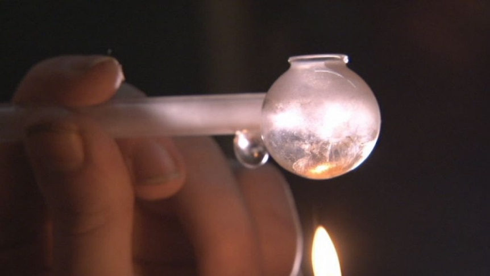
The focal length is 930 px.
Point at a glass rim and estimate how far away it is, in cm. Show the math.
Location: (319, 57)
Edge pixels: (287, 60), (348, 57)
Span in the image = √((348 − 287)² + (60 − 57)²) = 61 px
Real span ≈ 1.5 cm
Depth = focal length × real span / span in the image = 930 × 1.5 / 61 = 22.9 cm
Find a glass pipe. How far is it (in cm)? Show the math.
Location: (319, 117)
Edge pixels: (319, 178), (320, 54)
Span in the image = √((320 − 319)² + (178 − 54)²) = 124 px
Real span ≈ 3.0 cm
Depth = focal length × real span / span in the image = 930 × 3.0 / 124 = 22.5 cm
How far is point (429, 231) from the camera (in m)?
0.305
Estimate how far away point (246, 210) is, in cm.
27.7
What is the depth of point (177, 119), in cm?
23.6
